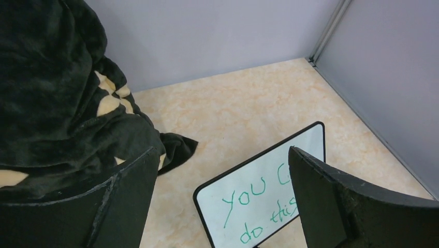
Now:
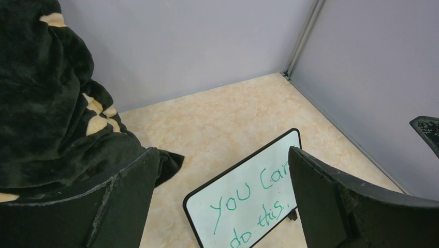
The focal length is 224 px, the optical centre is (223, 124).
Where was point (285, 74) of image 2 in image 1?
[311, 59]
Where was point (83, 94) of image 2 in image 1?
[95, 72]
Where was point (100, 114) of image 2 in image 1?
[113, 94]
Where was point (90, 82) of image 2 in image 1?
[103, 60]
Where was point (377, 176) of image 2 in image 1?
[404, 178]
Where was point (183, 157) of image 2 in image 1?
[196, 143]
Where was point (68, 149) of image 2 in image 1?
[77, 129]
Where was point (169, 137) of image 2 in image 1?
[183, 120]
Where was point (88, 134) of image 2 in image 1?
[98, 114]
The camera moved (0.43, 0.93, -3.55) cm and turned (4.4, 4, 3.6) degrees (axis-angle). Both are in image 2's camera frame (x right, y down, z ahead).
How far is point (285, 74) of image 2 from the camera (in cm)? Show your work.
Match in image 1: (311, 59)
Lens distortion: small
With the camera's turn undone = (311, 59) rotated by (-4.4, -4, -3.6) degrees = (288, 74)
Parallax in x = 288 - 285 = 3 px, too small to triangulate
Depth by eye ≈ 101.7 cm
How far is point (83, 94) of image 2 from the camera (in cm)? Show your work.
Match in image 1: (95, 72)
Lens distortion: small
With the camera's turn undone = (95, 72) rotated by (-4.4, -4, -3.6) degrees = (73, 97)
Parallax in x = 73 - 83 = -10 px
Pixels from centre = 73 - 223 = -150 px
Depth = (focal length * move right - pixels from centre * move ahead) / parallax = (224 * 0.43 - (-150) * (-3.55)) / (-10) = (96.32 - 532.5) / (-10) = -436.18 / (-10) = 43.6 cm
